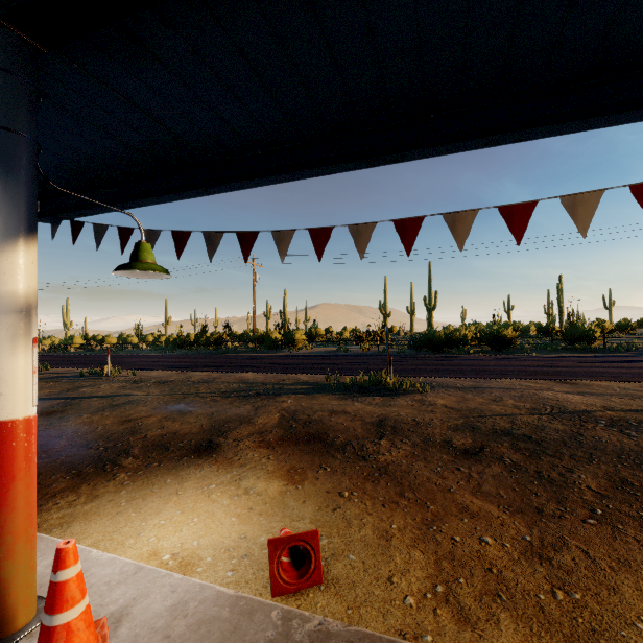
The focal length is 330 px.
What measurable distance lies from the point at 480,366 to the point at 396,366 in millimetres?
3374

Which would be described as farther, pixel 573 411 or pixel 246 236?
pixel 573 411

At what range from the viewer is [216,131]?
3.68 meters

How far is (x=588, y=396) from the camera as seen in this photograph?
26.7 ft

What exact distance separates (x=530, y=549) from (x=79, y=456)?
649 cm

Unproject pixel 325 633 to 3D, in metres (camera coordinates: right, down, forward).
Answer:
(0.03, 1.98, 2.12)

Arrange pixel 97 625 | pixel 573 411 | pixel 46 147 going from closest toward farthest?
pixel 97 625
pixel 46 147
pixel 573 411

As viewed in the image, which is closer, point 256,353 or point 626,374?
point 626,374

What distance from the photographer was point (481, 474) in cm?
452

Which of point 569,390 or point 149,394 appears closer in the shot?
point 569,390

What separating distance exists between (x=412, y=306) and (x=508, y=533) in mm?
65413

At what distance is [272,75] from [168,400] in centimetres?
880

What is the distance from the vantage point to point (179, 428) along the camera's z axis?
22.6 feet

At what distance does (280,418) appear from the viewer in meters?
7.34

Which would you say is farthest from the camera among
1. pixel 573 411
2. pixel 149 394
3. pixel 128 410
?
pixel 149 394

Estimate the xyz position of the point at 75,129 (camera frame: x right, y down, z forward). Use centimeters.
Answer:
(-265, -207, 366)

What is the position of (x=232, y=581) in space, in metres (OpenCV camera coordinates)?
(-0.74, 2.18, 2.79)

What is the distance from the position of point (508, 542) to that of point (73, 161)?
659 cm

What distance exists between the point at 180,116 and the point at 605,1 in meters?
3.56

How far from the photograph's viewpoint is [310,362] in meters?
17.0

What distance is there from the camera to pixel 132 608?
2348 millimetres

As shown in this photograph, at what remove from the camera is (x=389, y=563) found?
2.92 meters

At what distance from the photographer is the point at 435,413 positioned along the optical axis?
23.6 ft
